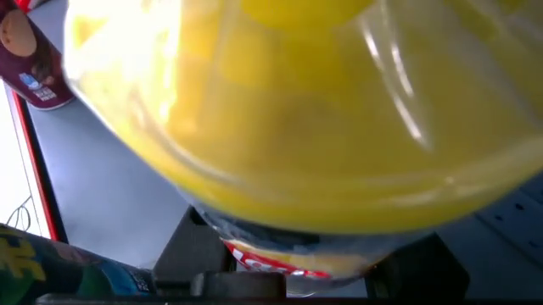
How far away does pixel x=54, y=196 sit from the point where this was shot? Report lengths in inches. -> 10.7in.
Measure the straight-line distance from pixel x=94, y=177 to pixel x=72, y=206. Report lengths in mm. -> 33mm.
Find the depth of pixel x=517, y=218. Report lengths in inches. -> 7.9in.
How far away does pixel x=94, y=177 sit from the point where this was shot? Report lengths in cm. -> 28.1cm.
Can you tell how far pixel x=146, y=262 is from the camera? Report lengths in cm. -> 23.0cm.
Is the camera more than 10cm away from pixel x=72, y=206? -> Yes.
